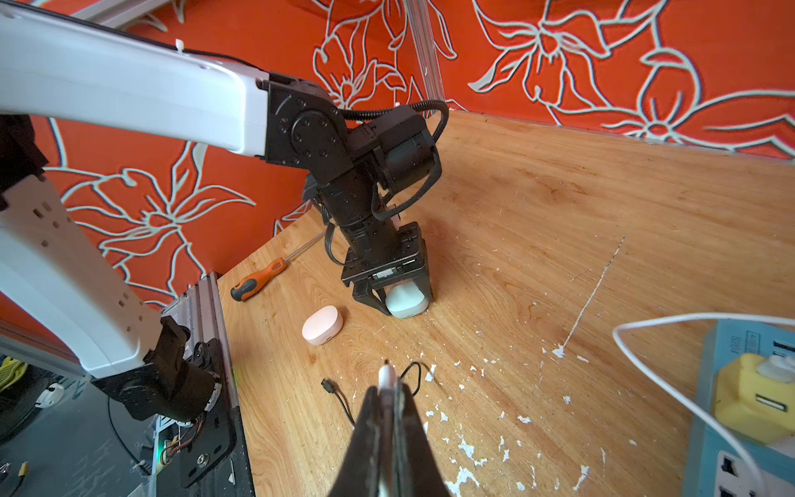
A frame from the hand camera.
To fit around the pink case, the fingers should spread 4.3 centimetres.
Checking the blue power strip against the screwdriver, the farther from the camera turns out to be the screwdriver.
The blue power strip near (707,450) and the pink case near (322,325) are 38.7 centimetres apart.
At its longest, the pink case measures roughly 6.2 centimetres.
